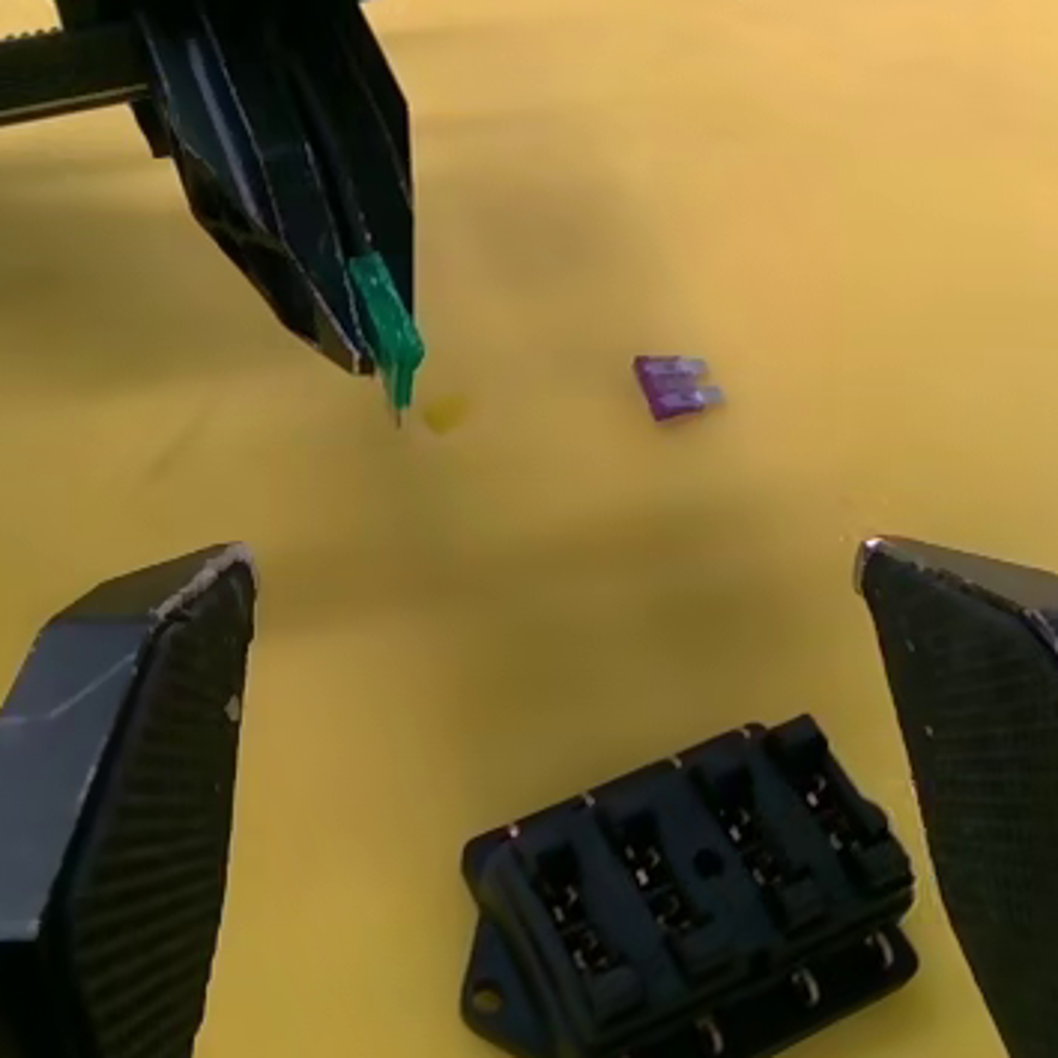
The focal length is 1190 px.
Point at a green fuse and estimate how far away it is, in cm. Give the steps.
Location: (393, 330)
Opposite edges: (370, 255), (412, 392)
Size in the image = √((412 - 370)² + (392 - 255)²) = 143 px
Actual size ≈ 1.9 cm
Depth = focal length × actual size / size in the image = 1190 × 1.9 / 143 = 15.8 cm
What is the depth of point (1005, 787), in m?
0.08
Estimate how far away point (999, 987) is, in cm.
8.1
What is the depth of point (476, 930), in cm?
20.0
